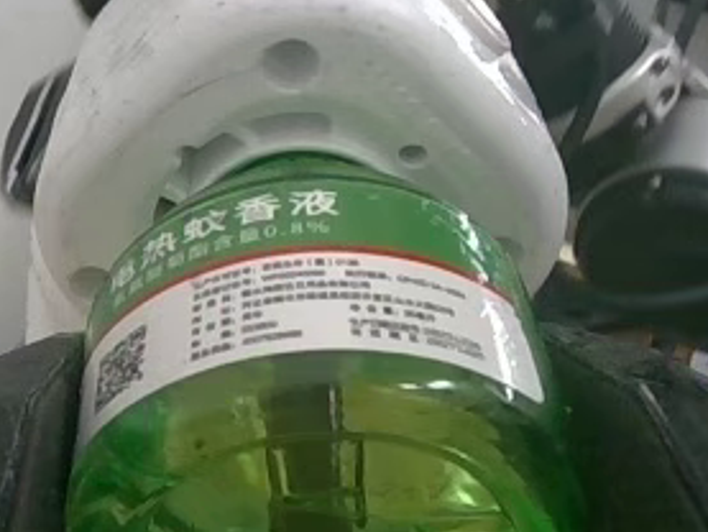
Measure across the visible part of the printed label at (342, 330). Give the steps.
True span ≈ 3.5 cm
Edges: (90, 353), (520, 315)
Apparent span = √((520 - 90)² + (353 - 315)²) = 432 px
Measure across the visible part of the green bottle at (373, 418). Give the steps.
True span ≈ 3.6 cm
Edges: (83, 418), (558, 418)
Apparent span = 558 - 83 = 475 px
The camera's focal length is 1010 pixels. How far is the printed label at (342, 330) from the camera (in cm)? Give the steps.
Distance from the camera = focal length × true span / apparent span = 1010 × 3.5 / 432 = 8.2 cm
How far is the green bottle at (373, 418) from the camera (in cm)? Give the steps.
Distance from the camera = focal length × true span / apparent span = 1010 × 3.6 / 475 = 7.7 cm
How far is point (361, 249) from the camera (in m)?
0.079
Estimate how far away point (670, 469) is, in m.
0.068
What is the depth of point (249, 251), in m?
0.080
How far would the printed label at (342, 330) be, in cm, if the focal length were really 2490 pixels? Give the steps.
Distance from the camera = focal length × true span / apparent span = 2490 × 3.5 / 432 = 20.2 cm
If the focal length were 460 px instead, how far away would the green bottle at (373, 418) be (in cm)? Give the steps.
Distance from the camera = focal length × true span / apparent span = 460 × 3.6 / 475 = 3.5 cm
